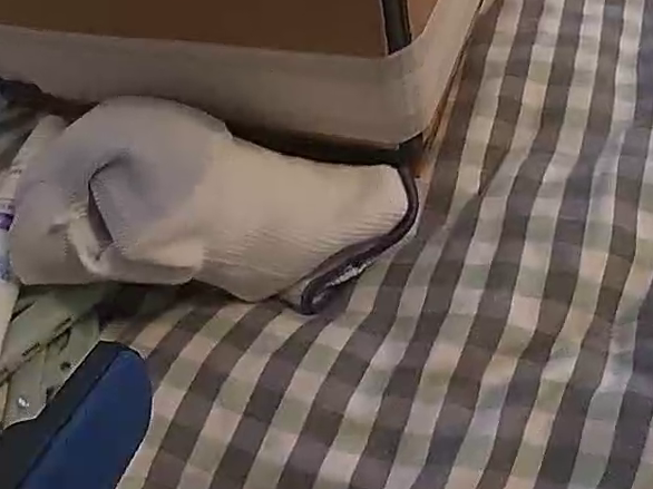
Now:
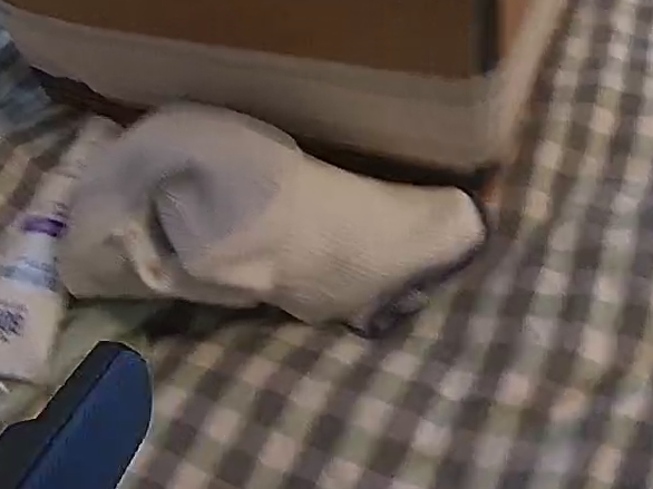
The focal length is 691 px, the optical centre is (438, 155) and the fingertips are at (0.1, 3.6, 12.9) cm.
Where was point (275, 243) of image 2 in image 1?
[204, 224]
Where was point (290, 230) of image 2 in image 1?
[219, 211]
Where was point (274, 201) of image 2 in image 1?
[201, 184]
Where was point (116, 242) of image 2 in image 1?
[59, 231]
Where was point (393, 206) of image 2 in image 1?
[322, 185]
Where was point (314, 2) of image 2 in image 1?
out of view
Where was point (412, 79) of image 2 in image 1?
[330, 61]
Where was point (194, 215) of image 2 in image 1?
[125, 201]
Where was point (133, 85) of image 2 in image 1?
[79, 83]
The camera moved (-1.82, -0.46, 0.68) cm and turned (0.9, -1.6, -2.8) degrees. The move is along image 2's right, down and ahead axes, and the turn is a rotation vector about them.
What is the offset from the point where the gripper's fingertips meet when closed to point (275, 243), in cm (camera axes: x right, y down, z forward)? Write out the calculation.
In image 1: (204, 224)
Lens distortion: too large to triangulate
Estimated depth ≈ 18.7 cm
Right of the camera = (x − centre x) × depth ÷ focal length = (275 − 438) × 18.7 ÷ 691 = -4.4 cm
Down from the camera = (y − centre y) × depth ÷ focal length = (243 − 155) × 18.7 ÷ 691 = 2.4 cm
From the fingertips = (right, down, depth) − fingertips = (-4.4, 2.4, 18.7) − (0.1, 3.6, 12.9) = (-4.5, -1.2, 5.8) cm
Between the fingers? no
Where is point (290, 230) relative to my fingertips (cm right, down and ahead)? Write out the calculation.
In image 1: (219, 211)
Lens distortion: too large to triangulate
Estimated depth ≈ 19.0 cm
Right of the camera = (x − centre x) × depth ÷ focal length = (290 − 438) × 19.0 ÷ 691 = -4.1 cm
Down from the camera = (y − centre y) × depth ÷ focal length = (230 − 155) × 19.0 ÷ 691 = 2.1 cm
From the fingertips = (right, down, depth) − fingertips = (-4.1, 2.1, 19.0) − (0.1, 3.6, 12.9) = (-4.2, -1.5, 6.1) cm
Between the fingers? no
